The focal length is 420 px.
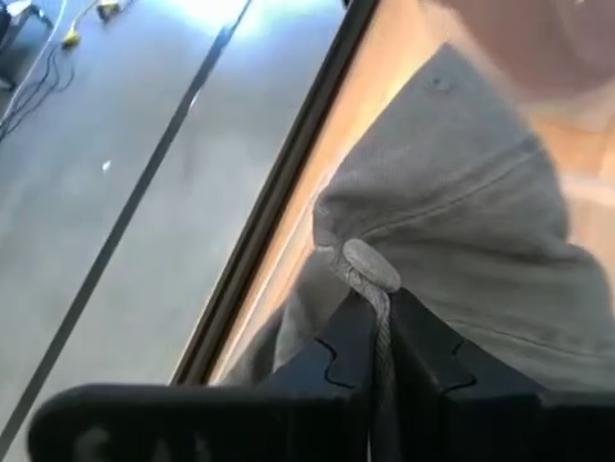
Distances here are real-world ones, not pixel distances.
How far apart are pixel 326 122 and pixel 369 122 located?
45mm

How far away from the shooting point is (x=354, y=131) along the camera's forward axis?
39.4cm

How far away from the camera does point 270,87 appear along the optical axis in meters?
1.711

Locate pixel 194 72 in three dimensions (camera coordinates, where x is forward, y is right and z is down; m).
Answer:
(1.937, -0.517, -0.726)

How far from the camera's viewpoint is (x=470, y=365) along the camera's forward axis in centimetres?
6.3

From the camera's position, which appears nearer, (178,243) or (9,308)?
(178,243)

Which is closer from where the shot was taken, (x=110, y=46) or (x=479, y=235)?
(x=479, y=235)

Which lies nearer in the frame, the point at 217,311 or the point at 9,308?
the point at 217,311

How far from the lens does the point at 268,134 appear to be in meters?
1.618

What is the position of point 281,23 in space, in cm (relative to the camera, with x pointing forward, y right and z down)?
(185.5, -11.4, -92.0)

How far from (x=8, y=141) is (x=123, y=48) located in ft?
2.596

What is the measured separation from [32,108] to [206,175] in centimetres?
136.1

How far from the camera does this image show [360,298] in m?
0.095

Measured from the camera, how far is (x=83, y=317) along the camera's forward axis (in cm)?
160.6

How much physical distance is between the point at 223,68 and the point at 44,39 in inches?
57.92

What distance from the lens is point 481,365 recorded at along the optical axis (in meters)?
0.063

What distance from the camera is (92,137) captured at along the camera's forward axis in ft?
6.649
